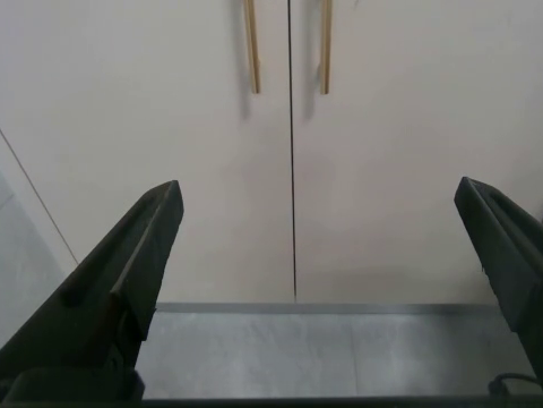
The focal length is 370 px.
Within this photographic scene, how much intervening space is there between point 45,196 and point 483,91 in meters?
0.65

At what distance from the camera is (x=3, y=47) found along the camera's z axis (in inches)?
17.43

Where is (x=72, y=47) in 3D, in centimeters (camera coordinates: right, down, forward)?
(-23.1, -18.3, 43.8)

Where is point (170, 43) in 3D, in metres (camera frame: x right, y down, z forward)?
(-0.116, -0.185, 0.429)

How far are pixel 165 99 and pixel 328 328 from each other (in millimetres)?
616

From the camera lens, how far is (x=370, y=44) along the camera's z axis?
41.7 cm

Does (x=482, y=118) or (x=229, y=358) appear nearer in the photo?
(x=482, y=118)

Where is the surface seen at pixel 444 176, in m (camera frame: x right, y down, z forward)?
(0.259, -0.042, 0.532)

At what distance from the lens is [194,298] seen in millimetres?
763

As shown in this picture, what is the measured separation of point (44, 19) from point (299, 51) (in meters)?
0.29

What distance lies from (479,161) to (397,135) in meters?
0.13

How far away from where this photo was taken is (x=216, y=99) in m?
0.47

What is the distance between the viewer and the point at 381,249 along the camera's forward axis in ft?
2.12

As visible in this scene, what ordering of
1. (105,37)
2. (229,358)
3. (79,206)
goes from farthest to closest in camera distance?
(229,358) > (79,206) > (105,37)

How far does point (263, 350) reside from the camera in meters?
0.81

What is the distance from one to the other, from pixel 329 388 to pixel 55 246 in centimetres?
58.9

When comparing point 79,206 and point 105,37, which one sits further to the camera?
point 79,206

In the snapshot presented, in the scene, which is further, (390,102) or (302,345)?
(302,345)

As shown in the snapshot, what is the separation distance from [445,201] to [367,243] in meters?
0.15

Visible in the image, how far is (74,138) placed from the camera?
20.47 inches

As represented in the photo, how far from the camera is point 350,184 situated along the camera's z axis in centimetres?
55.1

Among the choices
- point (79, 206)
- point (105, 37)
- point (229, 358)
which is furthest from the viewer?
point (229, 358)

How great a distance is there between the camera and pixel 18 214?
605 mm
